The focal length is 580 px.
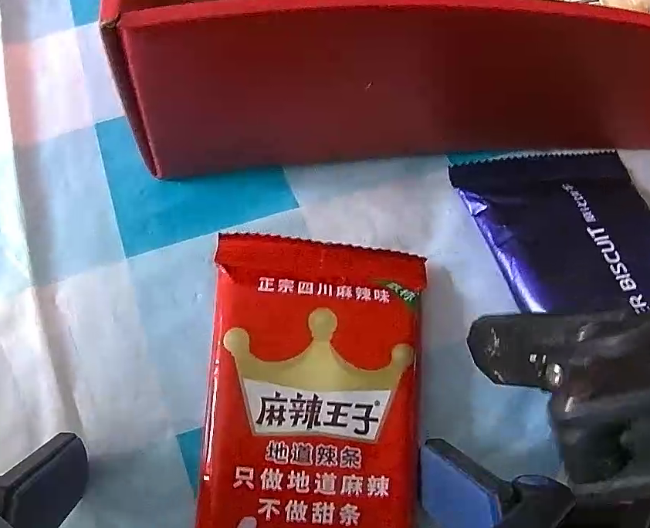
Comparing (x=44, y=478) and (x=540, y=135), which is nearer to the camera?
(x=44, y=478)

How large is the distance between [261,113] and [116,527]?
12.0 centimetres

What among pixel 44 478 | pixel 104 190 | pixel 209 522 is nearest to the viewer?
pixel 44 478

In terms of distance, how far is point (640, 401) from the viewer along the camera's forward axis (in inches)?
2.79

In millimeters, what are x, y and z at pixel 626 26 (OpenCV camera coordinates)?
(87, -69, 139)

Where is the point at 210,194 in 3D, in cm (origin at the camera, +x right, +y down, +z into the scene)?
(-3.5, -2.2, 17.6)

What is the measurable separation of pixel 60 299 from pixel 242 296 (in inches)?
2.23

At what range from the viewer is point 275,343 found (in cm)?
14.6

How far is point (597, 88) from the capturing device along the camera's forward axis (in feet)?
0.545

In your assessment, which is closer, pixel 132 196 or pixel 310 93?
pixel 310 93

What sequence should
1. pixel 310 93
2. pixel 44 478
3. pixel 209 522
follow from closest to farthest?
pixel 44 478 < pixel 209 522 < pixel 310 93

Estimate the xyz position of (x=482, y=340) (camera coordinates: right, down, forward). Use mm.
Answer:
(42, 20, 150)

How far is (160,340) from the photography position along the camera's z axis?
0.156 m

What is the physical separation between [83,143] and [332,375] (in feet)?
0.372

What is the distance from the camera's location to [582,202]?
178 mm

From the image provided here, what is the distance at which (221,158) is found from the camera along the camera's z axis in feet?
0.561

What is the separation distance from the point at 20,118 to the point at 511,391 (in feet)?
0.612

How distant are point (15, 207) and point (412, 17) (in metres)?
0.133

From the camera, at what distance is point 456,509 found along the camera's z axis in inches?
4.50

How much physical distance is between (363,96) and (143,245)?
0.078 metres

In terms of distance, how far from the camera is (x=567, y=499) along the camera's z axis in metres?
0.090

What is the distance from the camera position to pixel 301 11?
12.4 cm

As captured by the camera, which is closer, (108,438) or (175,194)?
(108,438)
